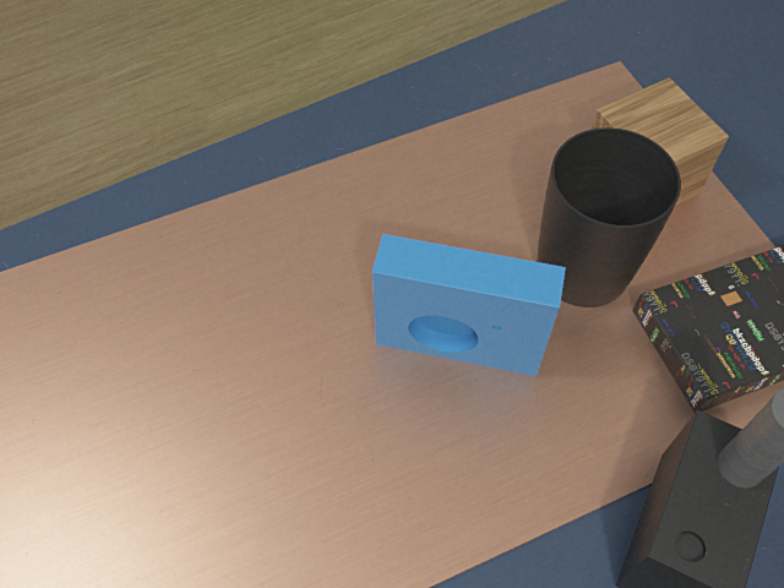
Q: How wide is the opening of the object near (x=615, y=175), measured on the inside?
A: approx. 63 mm
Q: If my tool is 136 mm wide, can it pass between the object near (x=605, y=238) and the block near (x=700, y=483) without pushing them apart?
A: no
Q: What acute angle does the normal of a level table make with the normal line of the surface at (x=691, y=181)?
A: approx. 90 degrees
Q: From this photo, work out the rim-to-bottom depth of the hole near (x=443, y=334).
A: approx. 11 mm
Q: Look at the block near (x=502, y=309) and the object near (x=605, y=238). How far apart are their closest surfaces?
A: approx. 25 mm
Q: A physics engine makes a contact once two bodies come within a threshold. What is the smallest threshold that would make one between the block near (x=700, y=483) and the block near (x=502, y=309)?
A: approx. 78 mm
